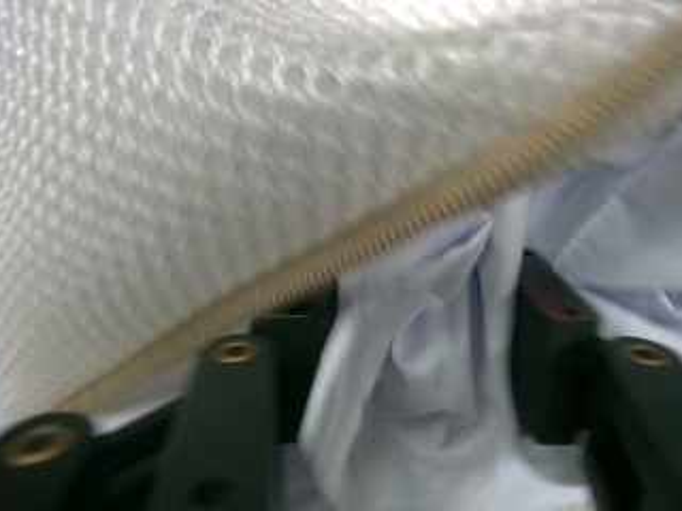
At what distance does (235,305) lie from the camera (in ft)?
0.277

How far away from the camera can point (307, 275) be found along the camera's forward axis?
0.081 meters

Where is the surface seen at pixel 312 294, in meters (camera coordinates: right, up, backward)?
(-0.005, -0.007, -0.084)

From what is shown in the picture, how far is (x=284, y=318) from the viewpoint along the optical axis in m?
0.082

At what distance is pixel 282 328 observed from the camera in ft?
0.267

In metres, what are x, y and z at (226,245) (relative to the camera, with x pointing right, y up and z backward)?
(-0.020, 0.002, -0.083)

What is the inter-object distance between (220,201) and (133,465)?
0.043 m

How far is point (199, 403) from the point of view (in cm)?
6.3

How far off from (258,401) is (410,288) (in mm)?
33

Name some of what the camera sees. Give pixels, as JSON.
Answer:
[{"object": "pale blue shirt", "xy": [427, 373]}, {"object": "zipper", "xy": [469, 182]}]

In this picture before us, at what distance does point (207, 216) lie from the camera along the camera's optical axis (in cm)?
8.3

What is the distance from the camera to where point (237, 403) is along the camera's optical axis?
63 millimetres

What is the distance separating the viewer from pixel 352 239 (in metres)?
0.077

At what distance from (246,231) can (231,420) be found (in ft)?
0.110

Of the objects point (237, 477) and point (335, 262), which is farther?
point (335, 262)

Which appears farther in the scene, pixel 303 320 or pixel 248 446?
pixel 303 320
